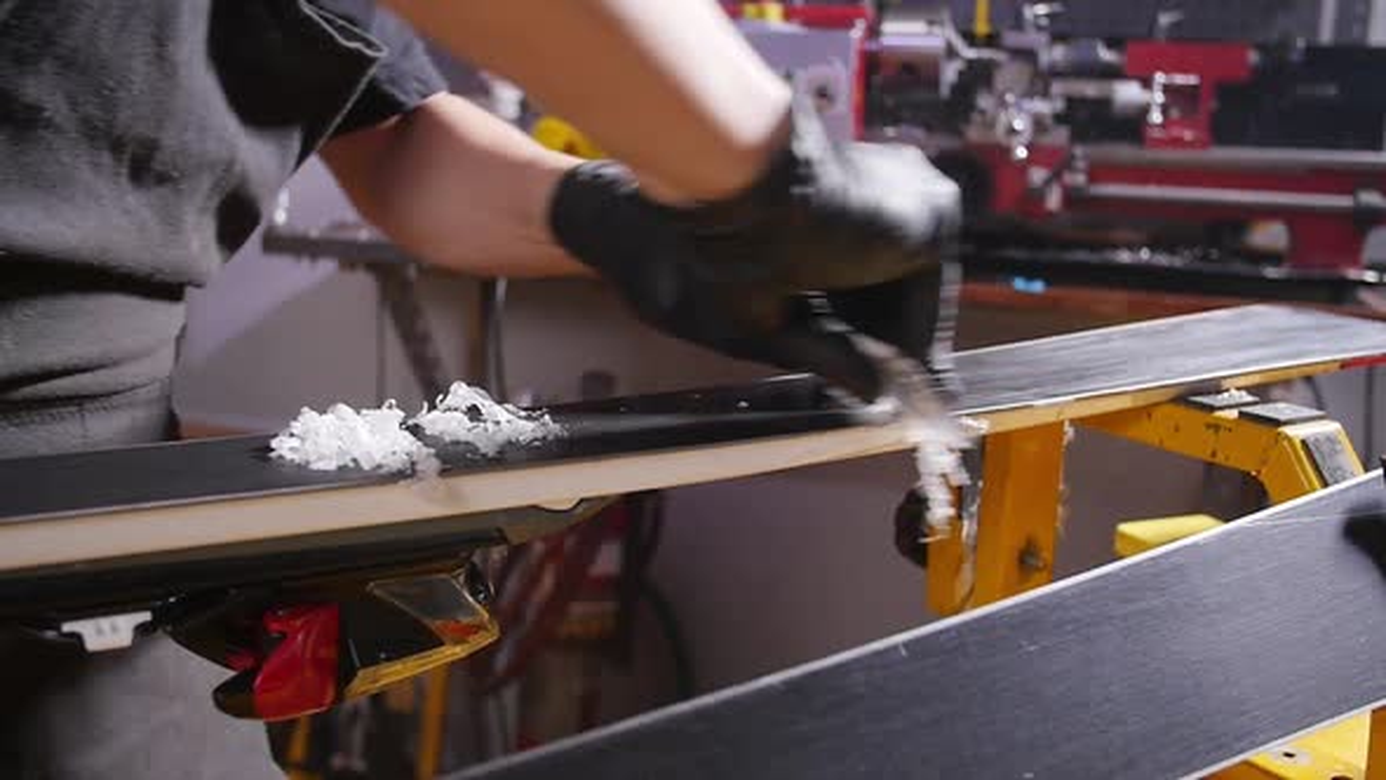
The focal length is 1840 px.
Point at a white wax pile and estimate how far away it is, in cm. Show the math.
Location: (398, 442)
Opposite edges: (271, 445), (553, 421)
Apparent span = sqrt((553 - 271)**2 + (445 - 421)**2) = 283 px
True span ~ 16.0 cm
Depth = focal length * true span / apparent span = 1840 * 16.0 / 283 = 104.0 cm
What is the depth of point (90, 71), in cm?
104.9
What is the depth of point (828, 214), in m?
0.96
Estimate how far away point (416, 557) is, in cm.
102.3
